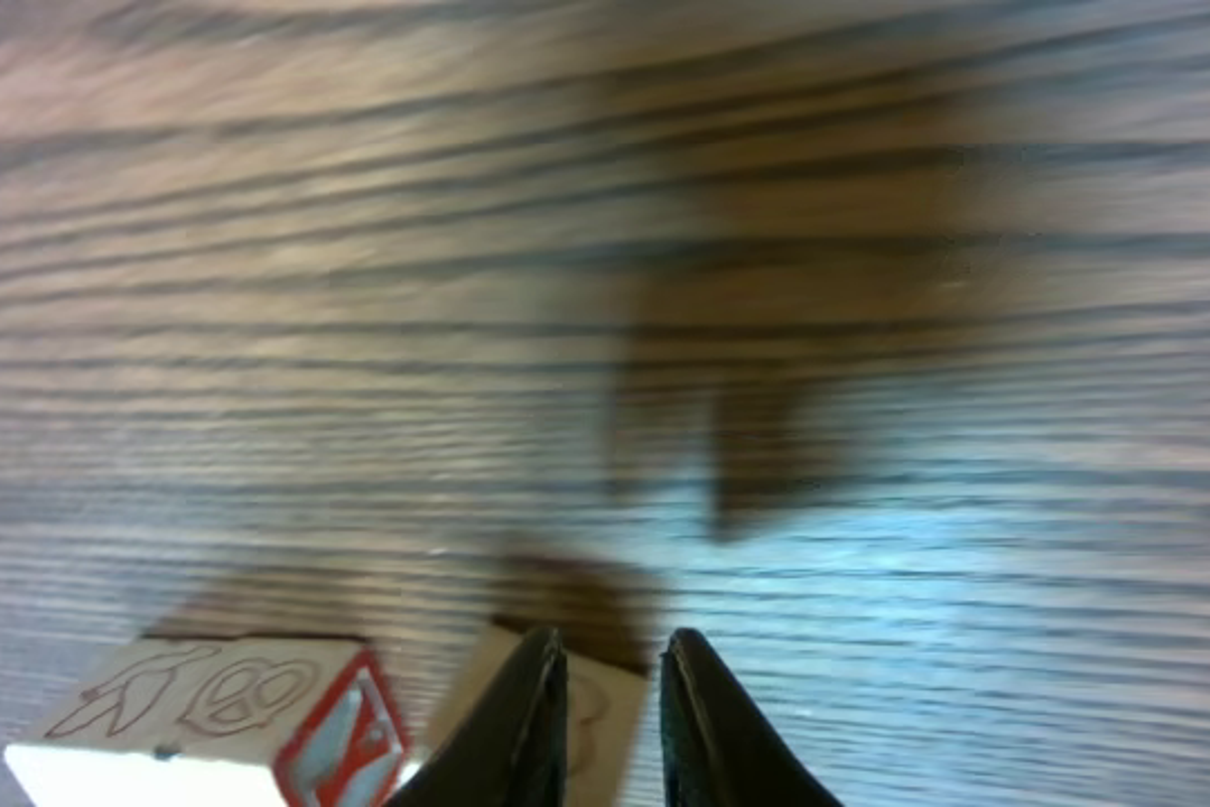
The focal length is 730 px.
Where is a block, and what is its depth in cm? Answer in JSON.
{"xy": [245, 720], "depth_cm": 12.3}
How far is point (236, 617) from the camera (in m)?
0.14
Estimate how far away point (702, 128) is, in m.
0.09
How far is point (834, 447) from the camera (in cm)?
9.8
